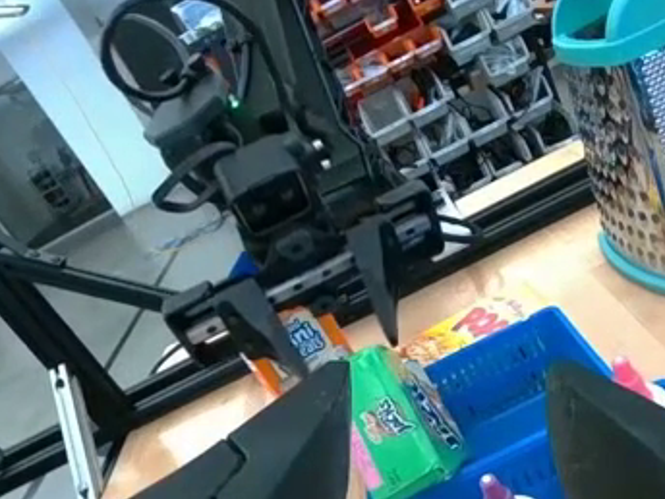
In this photo, the way the teal handle must go, left or right, to reach the basket at (491, 378) is left.
Vertical direction in the photo, the basket at (491, 378) to the teal handle: up.
